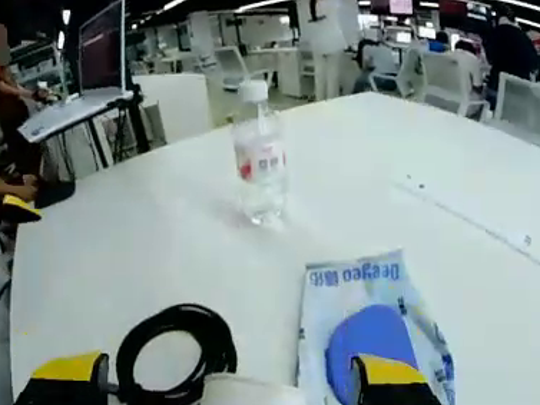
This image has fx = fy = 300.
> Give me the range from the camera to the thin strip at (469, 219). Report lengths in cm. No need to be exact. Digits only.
37
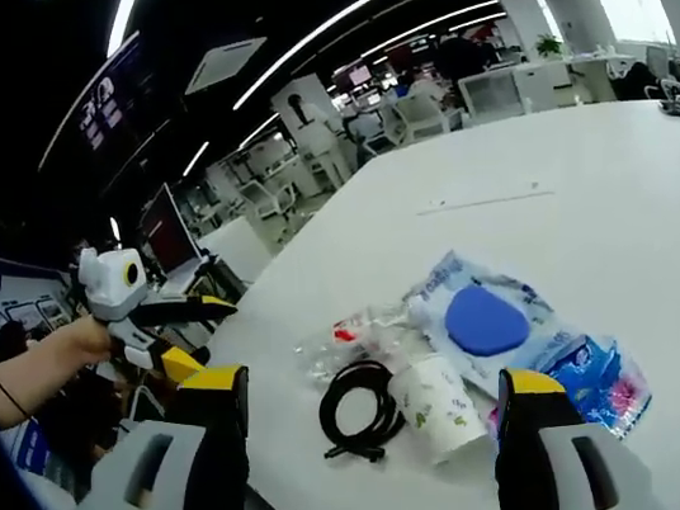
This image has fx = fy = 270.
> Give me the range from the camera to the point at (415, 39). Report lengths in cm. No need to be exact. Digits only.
240
